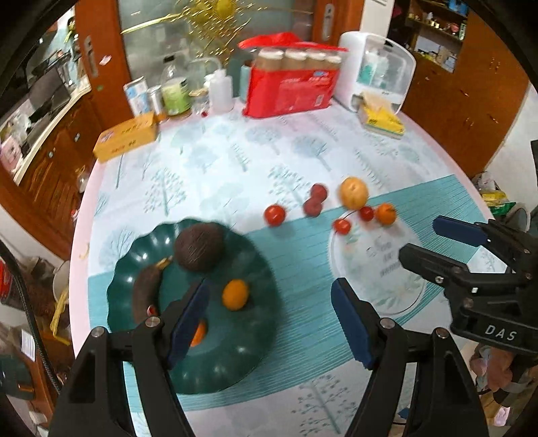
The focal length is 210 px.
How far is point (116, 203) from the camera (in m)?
0.334
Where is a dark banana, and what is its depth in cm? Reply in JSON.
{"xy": [145, 291], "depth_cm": 22.3}
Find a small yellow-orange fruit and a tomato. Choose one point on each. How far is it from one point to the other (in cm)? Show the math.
Small yellow-orange fruit: pixel (235, 294), depth ≈ 23.3 cm
Tomato: pixel (275, 215), depth ≈ 30.4 cm
Difference in the image plane ≈ 10.8 cm
Depth difference = 30.4 − 23.3 = 7.1 cm
Total distance = √(difference in the image plane² + depth difference²) = √(10.8² + 7.1²) = 12.9 cm
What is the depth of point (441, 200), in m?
0.386
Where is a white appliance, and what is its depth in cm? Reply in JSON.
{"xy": [377, 77], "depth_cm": 47.5}
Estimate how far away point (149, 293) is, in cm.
22.4
